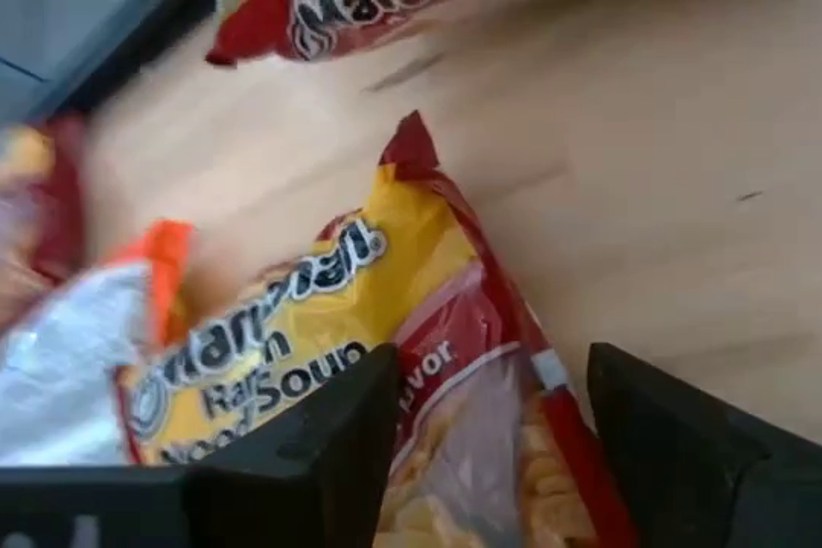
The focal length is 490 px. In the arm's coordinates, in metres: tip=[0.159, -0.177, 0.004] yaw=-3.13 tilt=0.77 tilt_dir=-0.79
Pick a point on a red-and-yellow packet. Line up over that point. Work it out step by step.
Red-and-yellow packet: at (411, 366)
Going straight down, the gripper lands at: (501, 360)
Gap right in the picture ~ -0.013 m
Gap up in the picture ~ -0.001 m
Picture right, in the arm's axes = (cos(yaw), sin(yaw)) = (cos(-3.13), sin(-3.13)) = (-1.000, -0.012)
Picture up, in the arm's axes = (-sin(yaw), cos(yaw)) = (0.012, -1.000)
Move = gap right * picture right + gap up * picture up = -0.013 * (-1.000, -0.012) + (-0.001) * (0.012, -1.000) = (0.013, 0.001) m
New position = tip + move = (0.159, -0.177) + (0.013, 0.001) = (0.172, -0.176) m
Distance to move = sqrt(0.013**2 + 0.001**2) = 0.013 m
Lined up before the move (within 0.02 m)? 0.013 < 0.02, so yes
